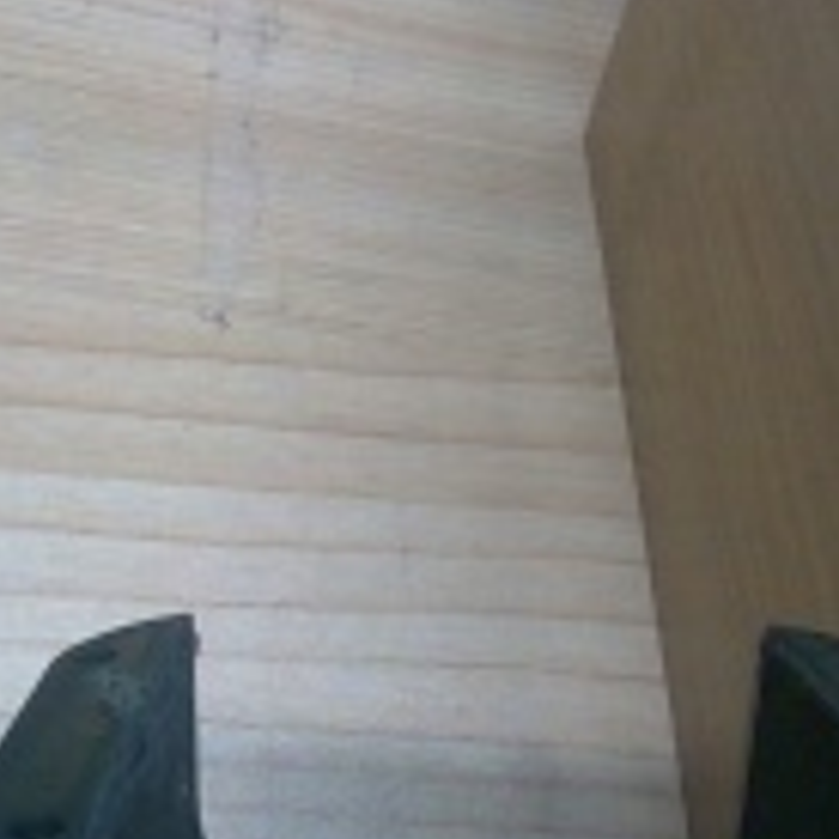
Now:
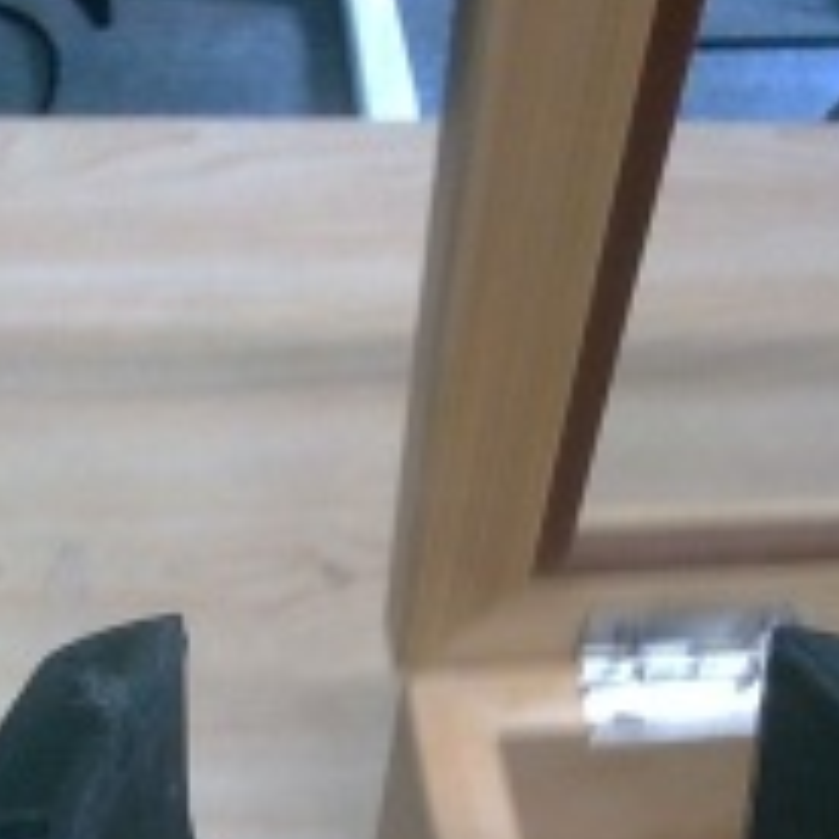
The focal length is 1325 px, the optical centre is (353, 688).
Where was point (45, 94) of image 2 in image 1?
out of view
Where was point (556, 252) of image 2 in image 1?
out of view
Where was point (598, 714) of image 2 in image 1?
out of view
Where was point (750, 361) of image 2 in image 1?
out of view
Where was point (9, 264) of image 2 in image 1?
out of view
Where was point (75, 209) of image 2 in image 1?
out of view
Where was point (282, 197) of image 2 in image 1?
out of view
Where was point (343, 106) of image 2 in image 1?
out of view
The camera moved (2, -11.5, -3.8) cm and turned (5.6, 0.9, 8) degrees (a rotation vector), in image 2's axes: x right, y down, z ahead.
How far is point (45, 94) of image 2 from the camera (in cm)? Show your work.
Match in image 1: out of view, so can't triangulate
Depth ≈ 155.2 cm
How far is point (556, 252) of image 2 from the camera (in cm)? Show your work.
Match in image 1: out of view, so can't triangulate
Depth ≈ 16.0 cm
